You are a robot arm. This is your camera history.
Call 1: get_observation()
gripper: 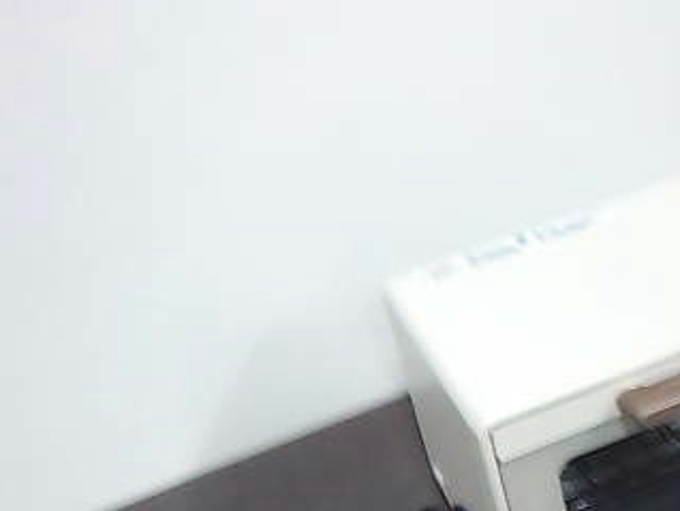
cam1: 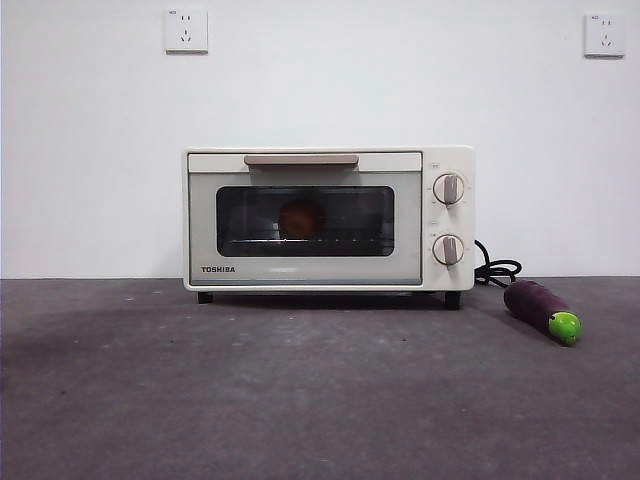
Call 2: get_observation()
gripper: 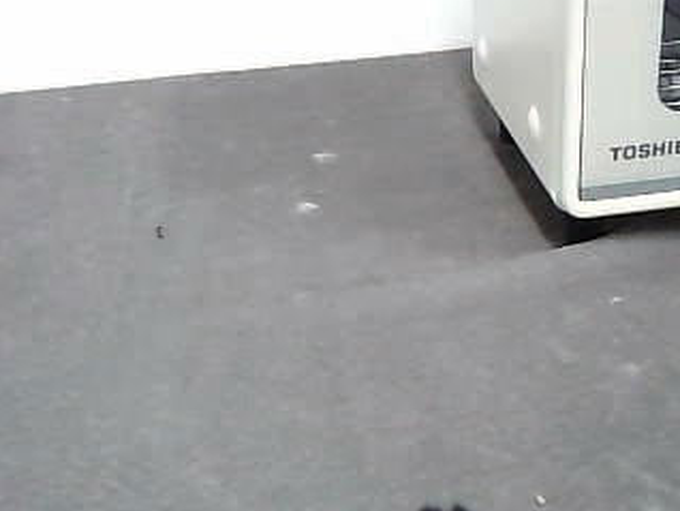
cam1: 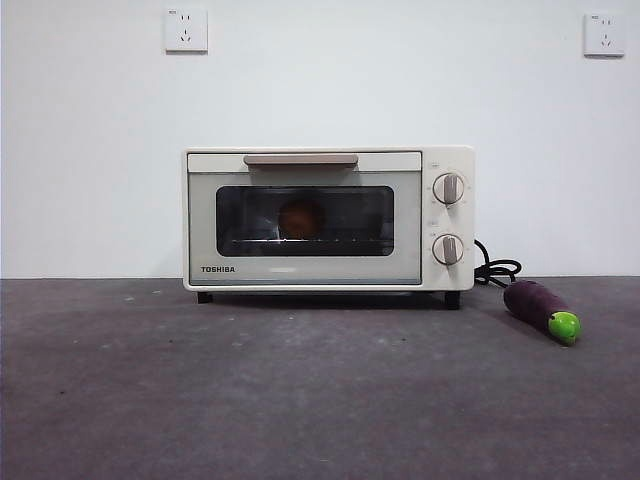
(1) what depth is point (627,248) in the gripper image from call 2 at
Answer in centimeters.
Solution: about 44.6 centimetres
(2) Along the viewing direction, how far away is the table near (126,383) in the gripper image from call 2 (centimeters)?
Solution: about 38.7 centimetres
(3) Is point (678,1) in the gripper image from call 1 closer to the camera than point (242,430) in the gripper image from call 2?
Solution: no
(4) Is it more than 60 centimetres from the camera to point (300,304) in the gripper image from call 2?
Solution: no
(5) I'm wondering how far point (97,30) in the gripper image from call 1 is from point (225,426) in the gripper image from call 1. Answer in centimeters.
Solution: about 35.2 centimetres
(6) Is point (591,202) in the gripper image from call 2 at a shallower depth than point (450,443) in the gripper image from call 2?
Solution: no
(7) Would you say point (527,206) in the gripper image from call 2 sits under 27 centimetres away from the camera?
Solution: no
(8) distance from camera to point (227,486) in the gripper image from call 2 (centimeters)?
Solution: about 32.6 centimetres
